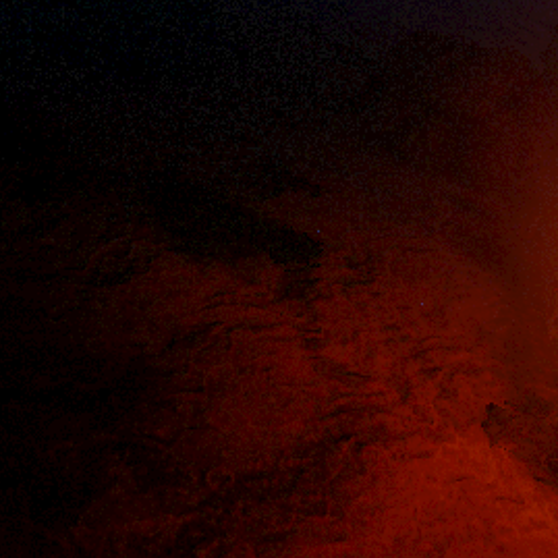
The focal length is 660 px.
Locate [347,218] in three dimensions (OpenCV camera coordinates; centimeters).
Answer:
(79, -75, 790)

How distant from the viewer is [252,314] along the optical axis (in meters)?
5.88

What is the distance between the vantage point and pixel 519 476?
5254 millimetres

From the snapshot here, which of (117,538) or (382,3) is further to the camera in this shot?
(382,3)

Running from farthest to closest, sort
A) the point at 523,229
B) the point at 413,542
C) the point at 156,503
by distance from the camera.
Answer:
1. the point at 523,229
2. the point at 413,542
3. the point at 156,503

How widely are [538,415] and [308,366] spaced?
2.00 m

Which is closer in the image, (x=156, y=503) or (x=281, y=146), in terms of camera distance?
(x=156, y=503)

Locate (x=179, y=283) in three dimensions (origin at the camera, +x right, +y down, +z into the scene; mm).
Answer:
(-907, 10, 5952)

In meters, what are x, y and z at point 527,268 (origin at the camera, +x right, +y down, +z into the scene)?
(2.94, -0.17, 8.12)

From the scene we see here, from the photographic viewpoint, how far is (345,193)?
8409 mm

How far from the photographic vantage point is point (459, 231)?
8509 mm

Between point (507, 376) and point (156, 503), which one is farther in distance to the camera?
point (507, 376)

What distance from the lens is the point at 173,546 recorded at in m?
3.97

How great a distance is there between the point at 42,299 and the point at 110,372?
0.92 metres

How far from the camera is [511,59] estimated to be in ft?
32.5

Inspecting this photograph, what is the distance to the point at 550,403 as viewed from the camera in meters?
5.93

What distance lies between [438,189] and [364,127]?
175 cm

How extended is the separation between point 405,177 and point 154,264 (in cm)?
465

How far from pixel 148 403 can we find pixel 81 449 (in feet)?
1.96

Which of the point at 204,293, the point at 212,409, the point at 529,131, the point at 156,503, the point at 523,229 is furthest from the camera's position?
the point at 529,131

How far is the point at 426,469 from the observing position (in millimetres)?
5019

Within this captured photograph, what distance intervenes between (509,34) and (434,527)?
18479mm

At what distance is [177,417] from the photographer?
4712 mm
